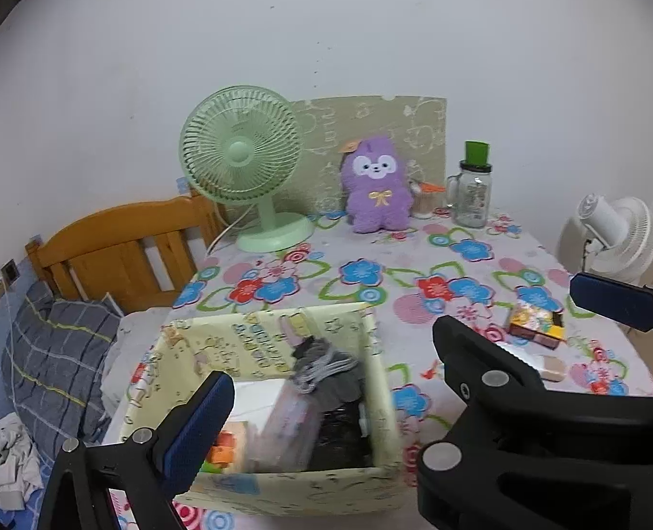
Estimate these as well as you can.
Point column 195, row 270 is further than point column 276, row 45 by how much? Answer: approx. 11.1 inches
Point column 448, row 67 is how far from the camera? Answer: approx. 21.4 inches
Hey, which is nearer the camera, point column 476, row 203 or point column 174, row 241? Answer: point column 476, row 203
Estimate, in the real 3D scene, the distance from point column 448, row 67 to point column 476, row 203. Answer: approx. 13.6 inches
